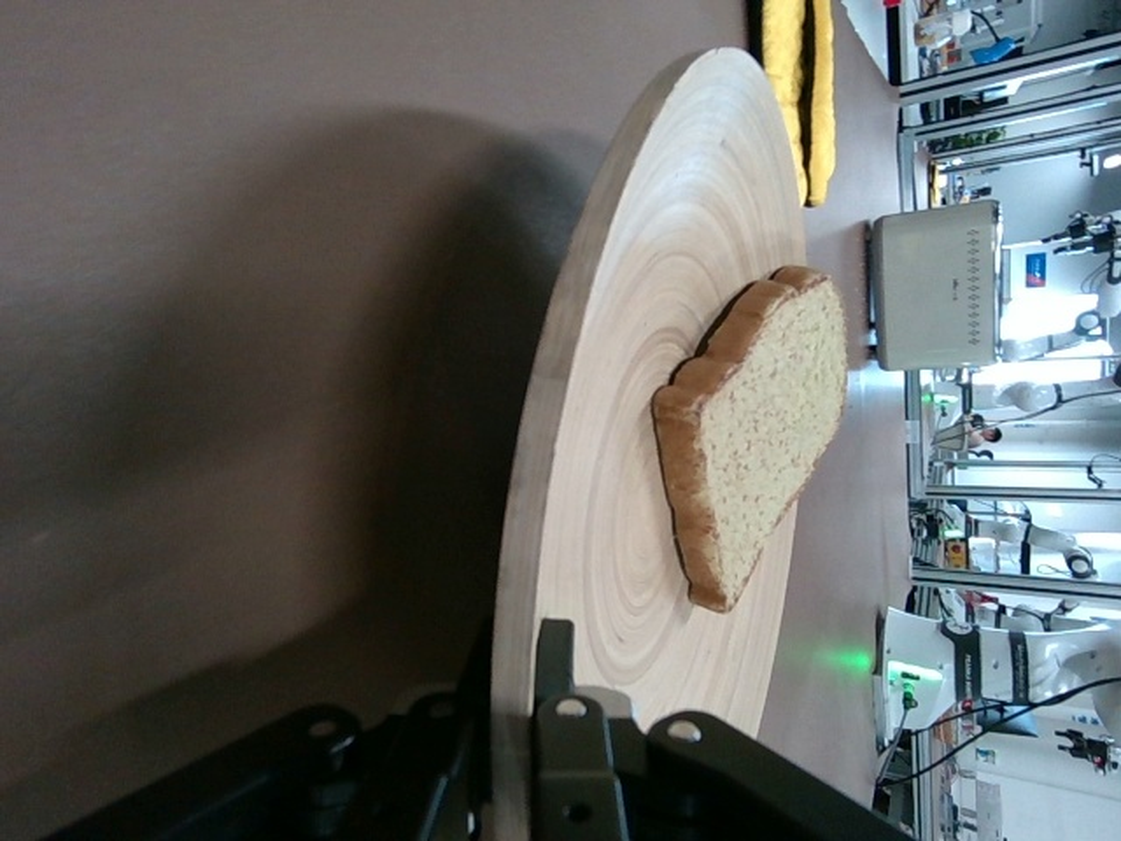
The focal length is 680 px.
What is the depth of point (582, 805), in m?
0.087
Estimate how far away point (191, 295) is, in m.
0.137
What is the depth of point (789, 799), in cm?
9.3
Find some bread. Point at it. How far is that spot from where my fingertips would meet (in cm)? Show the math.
Where the fingertips would meet: at (523, 684), depth ≈ 16.4 cm
Bread: at (748, 412), depth ≈ 24.7 cm
Ahead = object depth - fingertip depth = 24.7 - 16.4 = 8.3 cm
Right of the fingertips ≈ 7.7 cm
Down from the fingertips ≈ -6.8 cm
Distance = √(ahead² + right² + down²) = √(8.3² + 7.7² + (-6.8)²) = 13.2 cm
